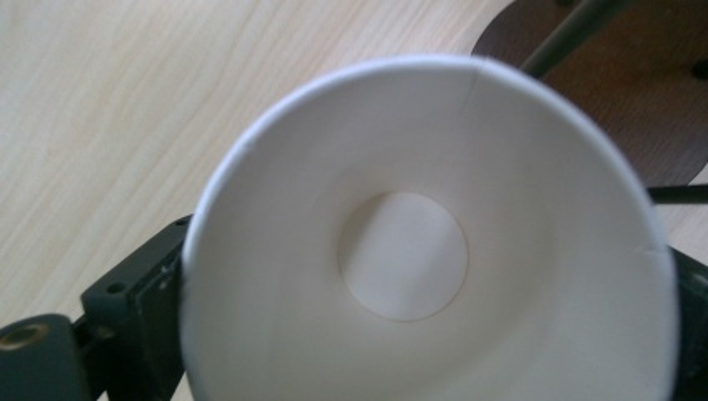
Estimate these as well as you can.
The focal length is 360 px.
### Find the real distance, not the image one, between the spot at (186, 96) and the spot at (339, 52). Give it in cm.
8.3

### Find the real distance, not the image one, between the spot at (640, 122) and the spot at (348, 55). Give it in cm.
13.3

### Find the real distance, not the image one, between the spot at (667, 201) and the spot at (179, 57). Give it in cm.
22.2

### Distance of the spot at (384, 234) from the lens? Give it in cm.
16.0

### I'd like the distance from the camera to the spot at (640, 122). Give it in cm.
15.3

